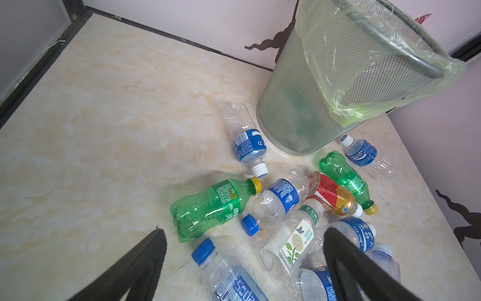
(1) If a zoomed-in crop is centered on the blue label seen at column 283, row 188 and I want it on the green bottle seen at column 201, row 211 instead, which way do I slide the crop, left or right?
Solution: Left.
(2) If you spun the picture half a turn, which of the blue label seen at column 283, row 188 or the white-capped bottle seen at column 248, row 141 would sit lower in the frame?
Solution: The white-capped bottle.
(3) On a mirror-reversed display of this view, which side of the green bottle seen at column 201, row 211 would the blue label seen at column 283, row 188 show up on, right or left?
Solution: Left.
(4) Ranked by vertical place in the image, with rank 1 nearest the top edge, which of the blue label seen at column 283, row 188 or the white-capped bottle seen at column 248, row 141 has the lower-numbered rank?
Solution: The white-capped bottle.
